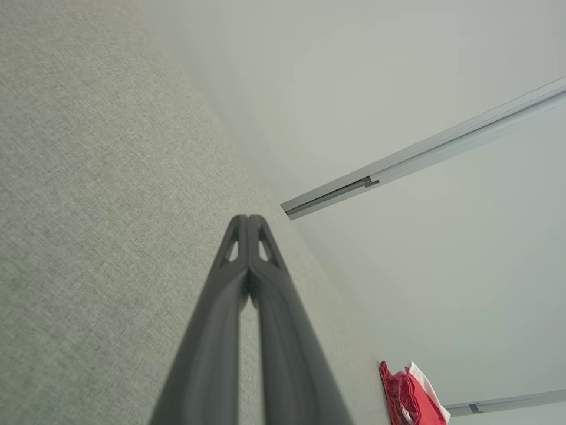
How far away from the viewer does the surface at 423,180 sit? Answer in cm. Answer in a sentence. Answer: The surface at 423,180 sits about 74.9 cm away.
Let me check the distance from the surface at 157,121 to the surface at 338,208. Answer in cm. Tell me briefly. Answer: Around 61.8 cm, point to point.
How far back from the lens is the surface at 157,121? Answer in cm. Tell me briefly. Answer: 26.3 cm.
